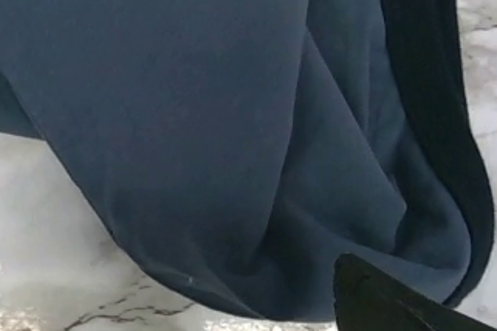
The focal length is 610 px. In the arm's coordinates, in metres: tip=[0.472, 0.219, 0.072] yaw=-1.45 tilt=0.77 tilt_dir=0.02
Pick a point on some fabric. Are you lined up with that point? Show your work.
Fabric: pixel (205, 2)
Going straight down, the gripper lands at: (158, 256)
Gap right in the picture ~ 0.012 m
Gap up in the picture ~ 0.067 m
Picture right, in the arm's axes = (cos(yaw), sin(yaw)) = (cos(-1.45), sin(-1.45)) = (0.121, -0.993)
Picture up, in the arm's axes = (-sin(yaw), cos(yaw)) = (0.993, 0.121)
Move = gap right * picture right + gap up * picture up = 0.012 * (0.121, -0.993) + 0.067 * (0.993, 0.121) = (0.068, -0.004) m
New position = tip + move = (0.472, 0.219) + (0.068, -0.004) = (0.540, 0.215) m
Distance to move = sqrt(0.068**2 + (-0.004)**2) = 0.068 m
Lined up (within 0.02 m)? 0.068 >= 0.02, so no
